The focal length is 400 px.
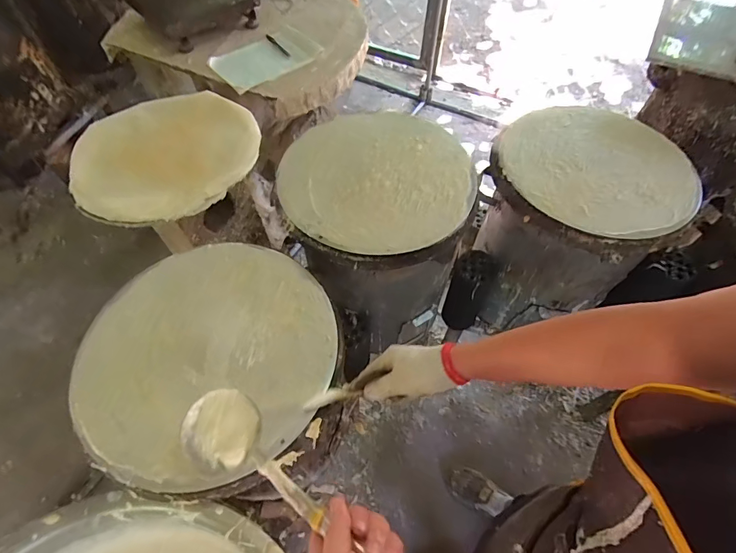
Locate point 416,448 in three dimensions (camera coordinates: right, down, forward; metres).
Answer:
(0.161, 0.574, 1.337)

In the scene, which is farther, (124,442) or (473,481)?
(473,481)

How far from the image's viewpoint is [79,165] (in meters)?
0.811

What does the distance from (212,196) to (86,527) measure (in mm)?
563

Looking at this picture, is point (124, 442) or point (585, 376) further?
point (124, 442)

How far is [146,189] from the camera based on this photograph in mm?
782

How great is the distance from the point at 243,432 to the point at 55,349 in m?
1.462

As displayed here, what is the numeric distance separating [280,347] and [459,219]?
399 millimetres

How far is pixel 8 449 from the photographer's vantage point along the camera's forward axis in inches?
55.40

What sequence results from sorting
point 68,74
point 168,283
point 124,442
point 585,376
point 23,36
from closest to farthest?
point 585,376 < point 124,442 < point 168,283 < point 23,36 < point 68,74

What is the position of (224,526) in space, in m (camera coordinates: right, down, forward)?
(-0.202, 0.352, 0.565)

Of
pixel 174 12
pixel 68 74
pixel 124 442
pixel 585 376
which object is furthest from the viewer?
pixel 68 74

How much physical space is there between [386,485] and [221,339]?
86.3 cm

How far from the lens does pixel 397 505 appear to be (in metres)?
1.185

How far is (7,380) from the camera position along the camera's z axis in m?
1.562

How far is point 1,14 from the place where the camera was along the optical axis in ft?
5.309

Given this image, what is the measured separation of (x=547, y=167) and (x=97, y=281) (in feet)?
5.386

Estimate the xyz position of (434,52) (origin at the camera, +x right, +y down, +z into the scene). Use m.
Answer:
(0.409, -1.383, 2.483)

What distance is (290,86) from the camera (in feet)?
3.664

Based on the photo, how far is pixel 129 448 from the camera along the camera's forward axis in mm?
545

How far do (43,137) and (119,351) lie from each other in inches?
66.17

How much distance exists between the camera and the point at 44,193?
2.049 meters

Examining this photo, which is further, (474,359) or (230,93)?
(230,93)
